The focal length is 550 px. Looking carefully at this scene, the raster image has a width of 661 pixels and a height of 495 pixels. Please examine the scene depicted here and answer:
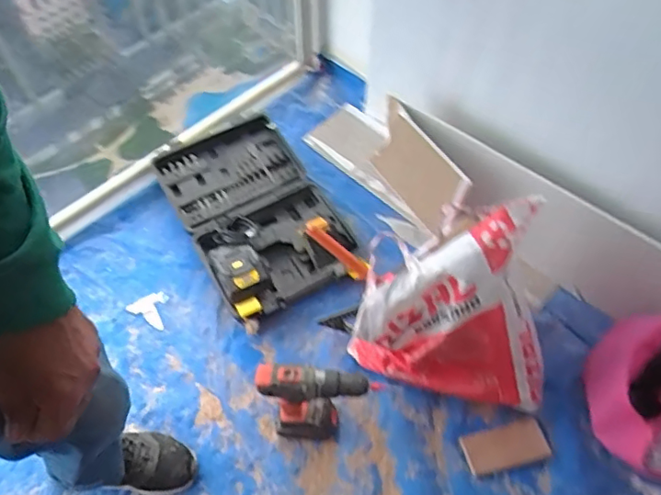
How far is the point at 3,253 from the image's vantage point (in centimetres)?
36.6

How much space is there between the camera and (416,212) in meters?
1.348

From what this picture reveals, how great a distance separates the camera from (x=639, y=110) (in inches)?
37.48

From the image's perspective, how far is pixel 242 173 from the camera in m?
1.431

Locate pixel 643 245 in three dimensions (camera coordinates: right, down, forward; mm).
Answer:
(618, -3, 1123)

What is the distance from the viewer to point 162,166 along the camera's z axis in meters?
1.395

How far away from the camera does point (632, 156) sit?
3.424 feet

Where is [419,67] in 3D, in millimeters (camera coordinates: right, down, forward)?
(214, -437, 1359)

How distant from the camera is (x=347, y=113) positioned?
62.13 inches

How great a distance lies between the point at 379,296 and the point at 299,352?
315mm

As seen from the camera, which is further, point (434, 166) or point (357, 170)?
point (357, 170)

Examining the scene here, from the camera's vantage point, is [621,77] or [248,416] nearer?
[621,77]

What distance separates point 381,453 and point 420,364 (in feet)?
0.643

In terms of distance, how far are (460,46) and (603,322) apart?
67.3 centimetres

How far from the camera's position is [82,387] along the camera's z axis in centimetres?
40.2

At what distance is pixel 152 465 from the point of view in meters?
1.004

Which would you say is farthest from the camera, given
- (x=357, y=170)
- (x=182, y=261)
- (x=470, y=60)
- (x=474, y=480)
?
(x=357, y=170)

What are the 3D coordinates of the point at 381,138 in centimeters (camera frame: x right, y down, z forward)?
(13.1, -28.8, 146.6)

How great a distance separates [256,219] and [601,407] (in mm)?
826

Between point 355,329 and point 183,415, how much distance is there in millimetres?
403

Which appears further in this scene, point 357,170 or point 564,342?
point 357,170

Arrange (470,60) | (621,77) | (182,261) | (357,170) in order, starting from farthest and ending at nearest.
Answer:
(357,170) → (182,261) → (470,60) → (621,77)

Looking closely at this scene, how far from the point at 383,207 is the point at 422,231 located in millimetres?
140
